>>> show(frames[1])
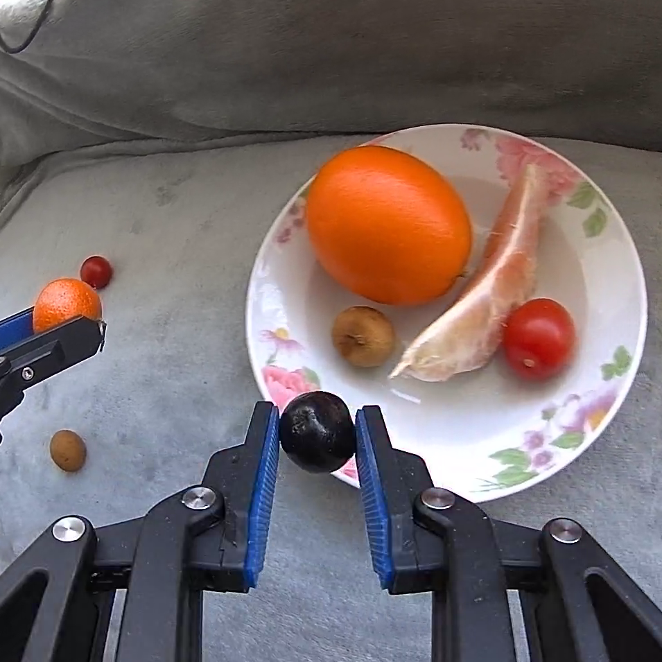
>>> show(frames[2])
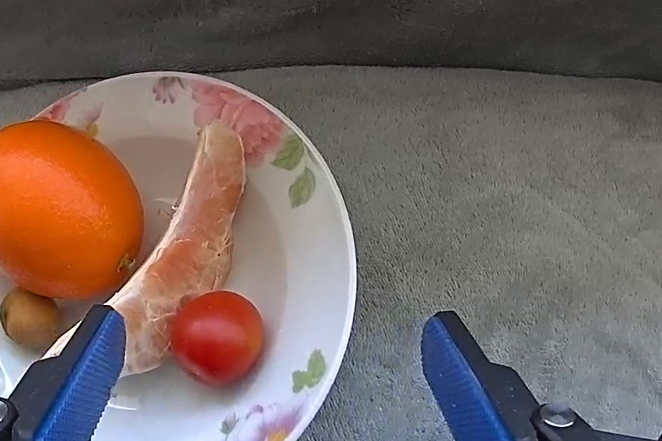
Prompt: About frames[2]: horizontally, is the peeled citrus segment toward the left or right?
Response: Left.

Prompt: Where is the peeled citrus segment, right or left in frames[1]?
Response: Right.

